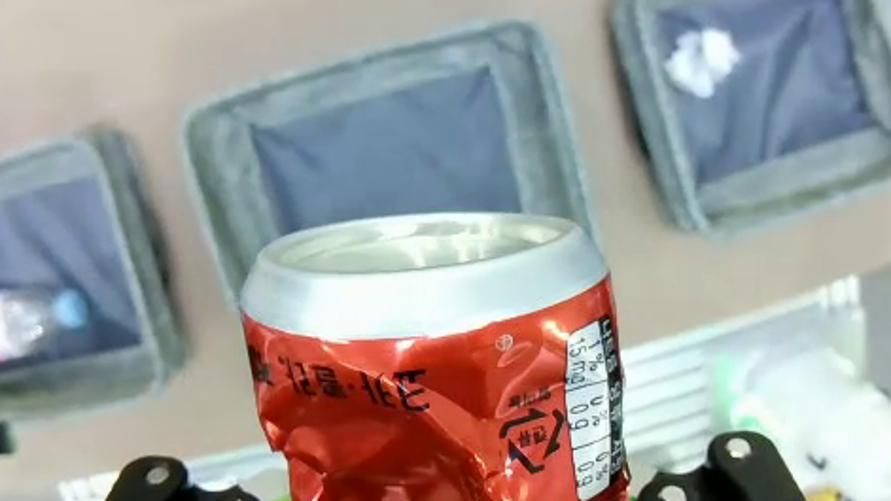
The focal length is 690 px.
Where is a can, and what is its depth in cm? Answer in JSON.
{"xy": [441, 430], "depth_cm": 8.4}
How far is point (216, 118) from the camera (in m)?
0.53
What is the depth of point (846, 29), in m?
0.56
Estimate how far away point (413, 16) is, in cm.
55.5
